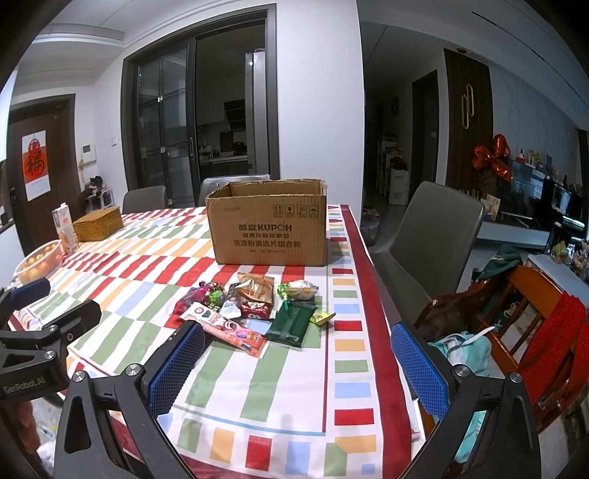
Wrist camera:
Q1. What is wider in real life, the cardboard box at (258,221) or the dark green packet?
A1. the cardboard box

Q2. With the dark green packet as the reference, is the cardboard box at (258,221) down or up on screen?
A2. up

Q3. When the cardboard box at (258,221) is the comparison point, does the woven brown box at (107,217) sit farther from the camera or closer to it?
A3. farther

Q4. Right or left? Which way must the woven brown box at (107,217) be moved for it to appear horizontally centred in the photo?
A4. right

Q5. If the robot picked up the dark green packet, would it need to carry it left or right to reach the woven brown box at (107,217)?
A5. left

